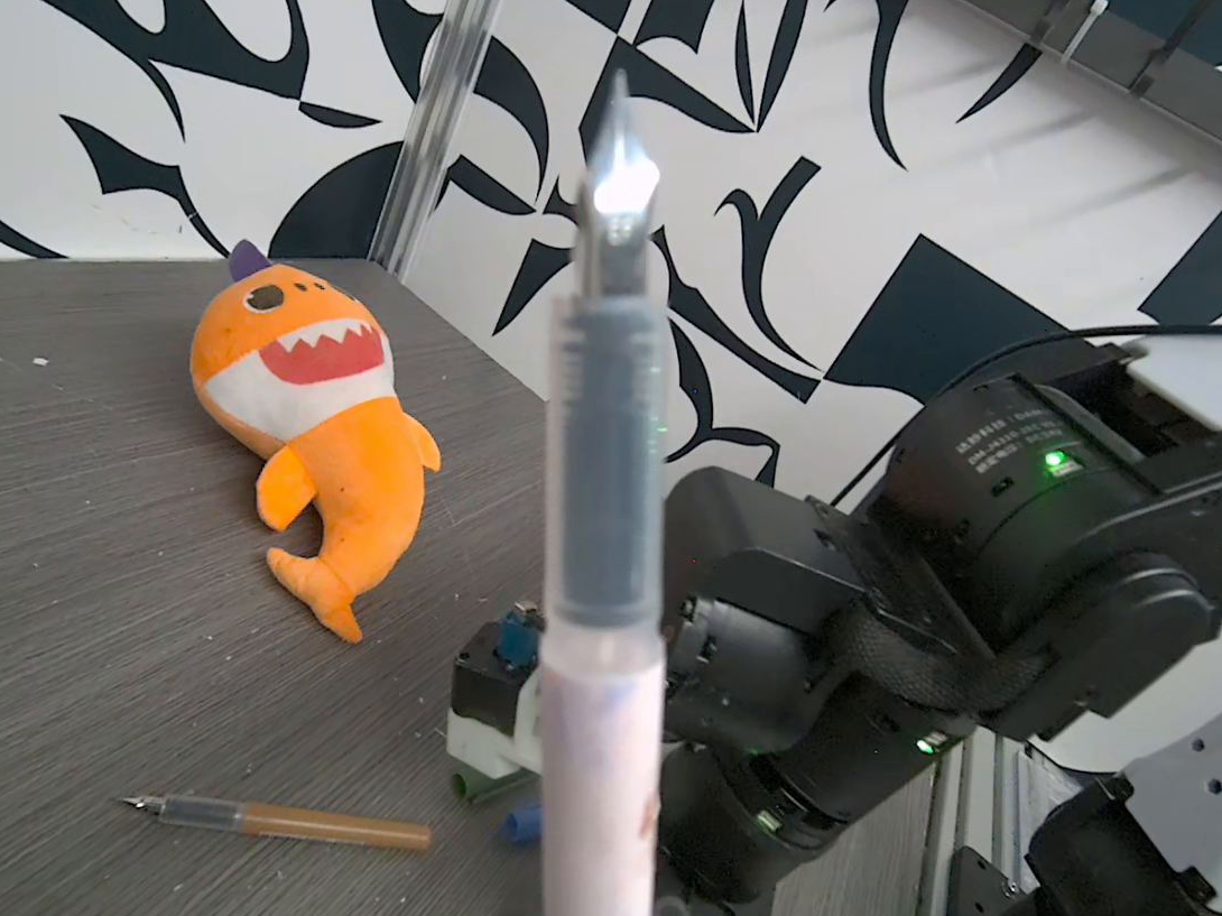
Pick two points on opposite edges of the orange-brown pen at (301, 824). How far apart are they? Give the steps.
Physical size ≈ 12.1 cm
Edge pixels: (127, 804), (430, 840)
Apparent size = sqrt((430 - 127)^2 + (840 - 804)^2) = 305 px
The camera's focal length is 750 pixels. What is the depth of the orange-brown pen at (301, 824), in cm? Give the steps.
Depth = focal length * physical size / apparent size = 750 * 12.1 / 305 = 29.8 cm
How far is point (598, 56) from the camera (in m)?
0.712
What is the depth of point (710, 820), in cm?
25.6
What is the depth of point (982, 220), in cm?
60.1
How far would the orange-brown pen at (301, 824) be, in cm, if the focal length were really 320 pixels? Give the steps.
Depth = focal length * physical size / apparent size = 320 * 12.1 / 305 = 12.7 cm
